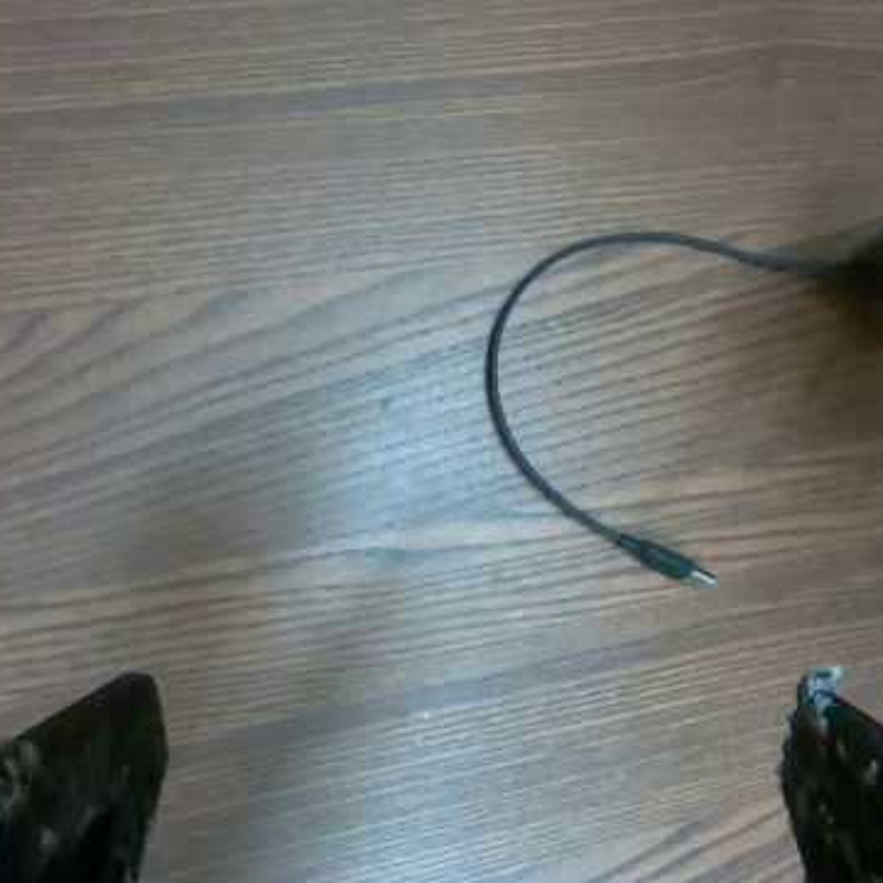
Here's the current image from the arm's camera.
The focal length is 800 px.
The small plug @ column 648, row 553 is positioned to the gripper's right.
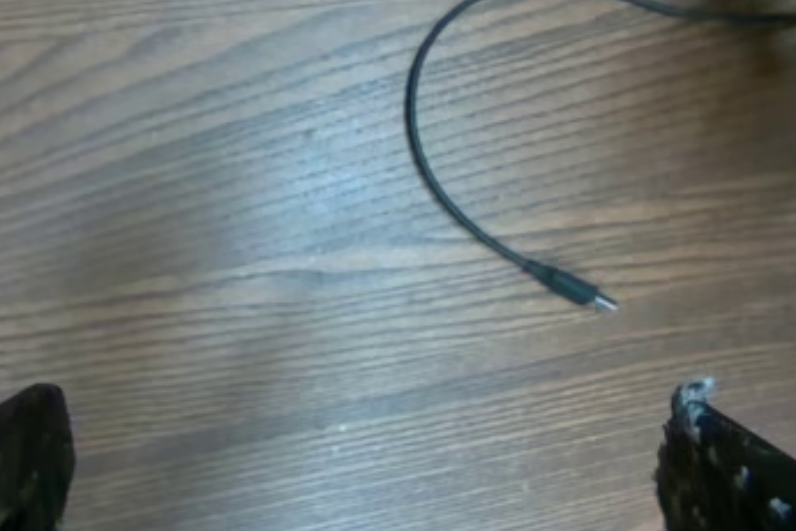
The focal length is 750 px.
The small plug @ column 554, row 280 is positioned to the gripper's right.
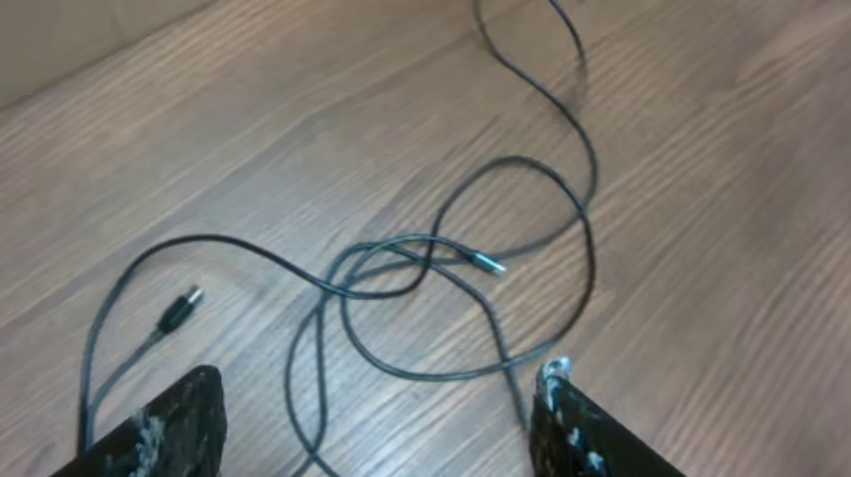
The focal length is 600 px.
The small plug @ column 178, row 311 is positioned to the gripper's left.
